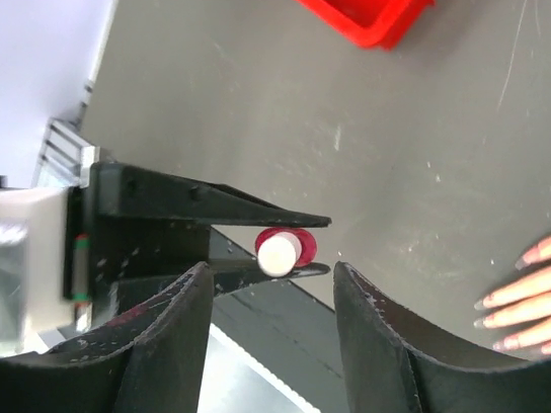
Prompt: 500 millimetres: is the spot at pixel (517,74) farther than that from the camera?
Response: no

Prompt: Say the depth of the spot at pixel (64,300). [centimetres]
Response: 16.8 centimetres

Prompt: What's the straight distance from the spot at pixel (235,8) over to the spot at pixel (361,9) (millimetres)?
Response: 173 millimetres

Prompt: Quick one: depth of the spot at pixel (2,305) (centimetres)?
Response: 11.9 centimetres

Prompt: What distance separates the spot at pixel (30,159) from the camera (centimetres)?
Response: 71.8 centimetres

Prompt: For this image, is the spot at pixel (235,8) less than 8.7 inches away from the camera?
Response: no

